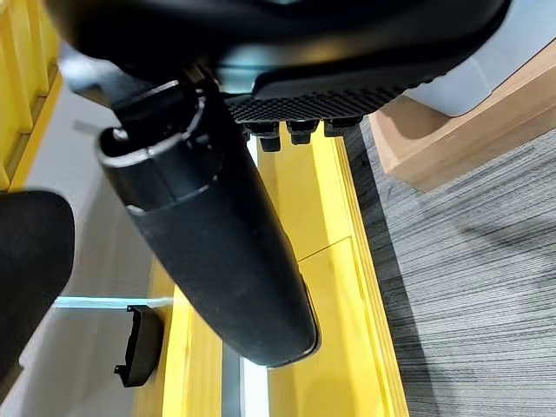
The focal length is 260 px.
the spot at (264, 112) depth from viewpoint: 8.1 cm
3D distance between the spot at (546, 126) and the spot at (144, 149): 74.2 cm
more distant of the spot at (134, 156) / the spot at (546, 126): the spot at (546, 126)
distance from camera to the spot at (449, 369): 59.2 cm
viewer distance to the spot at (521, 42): 40.4 cm
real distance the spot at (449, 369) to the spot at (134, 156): 77.3 cm
